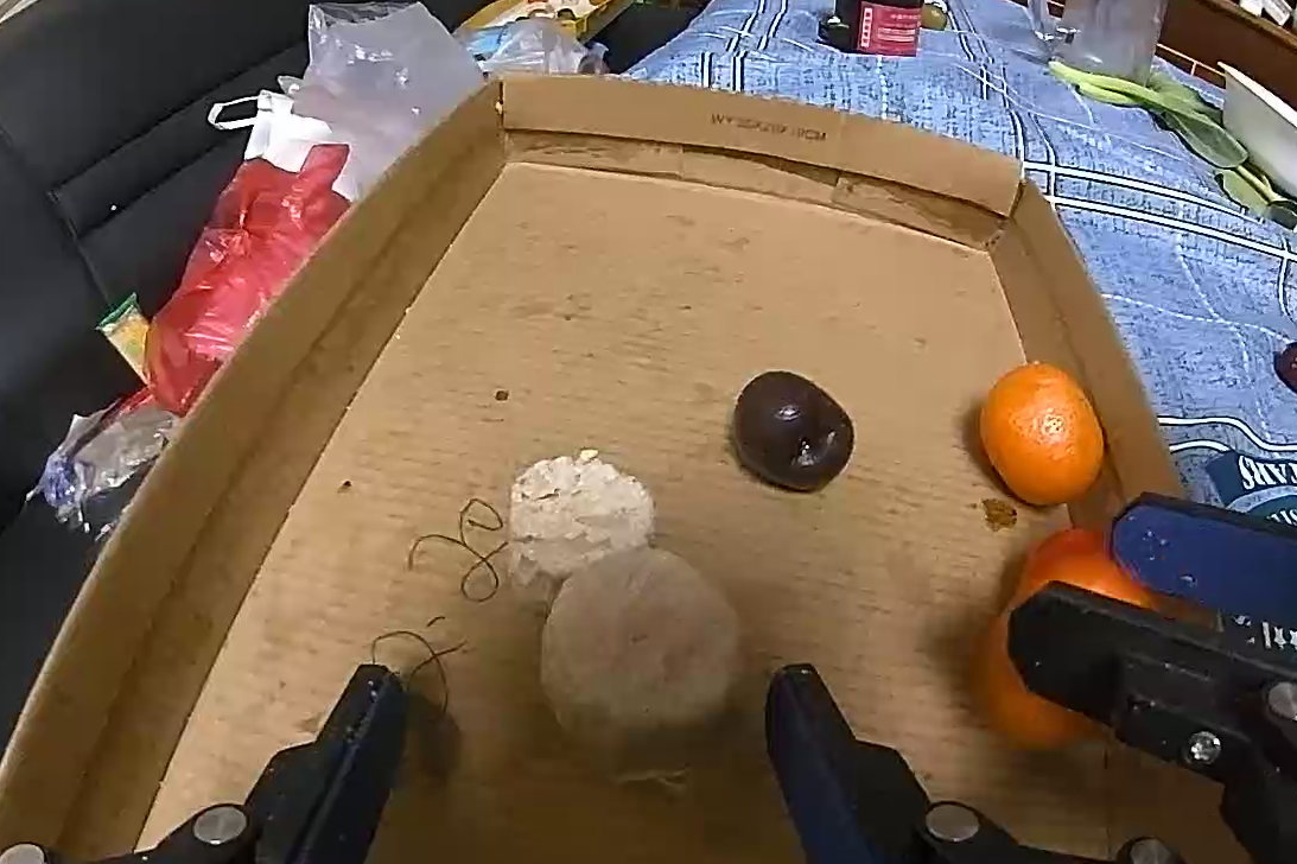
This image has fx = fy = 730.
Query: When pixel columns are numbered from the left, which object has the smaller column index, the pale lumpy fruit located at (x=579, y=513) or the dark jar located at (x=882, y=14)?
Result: the pale lumpy fruit
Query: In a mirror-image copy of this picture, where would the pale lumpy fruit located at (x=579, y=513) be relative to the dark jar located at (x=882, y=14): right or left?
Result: right
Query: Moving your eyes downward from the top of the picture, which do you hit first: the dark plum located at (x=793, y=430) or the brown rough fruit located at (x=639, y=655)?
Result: the dark plum
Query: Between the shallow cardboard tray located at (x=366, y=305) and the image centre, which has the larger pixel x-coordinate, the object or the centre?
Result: the centre
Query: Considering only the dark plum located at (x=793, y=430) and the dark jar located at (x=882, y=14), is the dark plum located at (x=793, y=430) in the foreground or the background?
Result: the foreground
